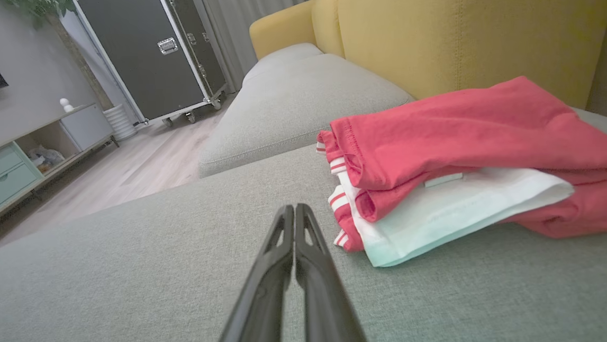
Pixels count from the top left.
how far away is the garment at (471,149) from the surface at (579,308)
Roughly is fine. ~108 mm
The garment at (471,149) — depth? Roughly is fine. ~186 mm
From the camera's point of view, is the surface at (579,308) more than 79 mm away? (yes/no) yes
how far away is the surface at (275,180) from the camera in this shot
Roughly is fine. ~332 mm
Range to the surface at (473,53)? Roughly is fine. ~492 mm
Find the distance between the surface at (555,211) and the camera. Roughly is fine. ~156 mm
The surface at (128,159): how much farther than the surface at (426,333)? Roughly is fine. ~1993 mm
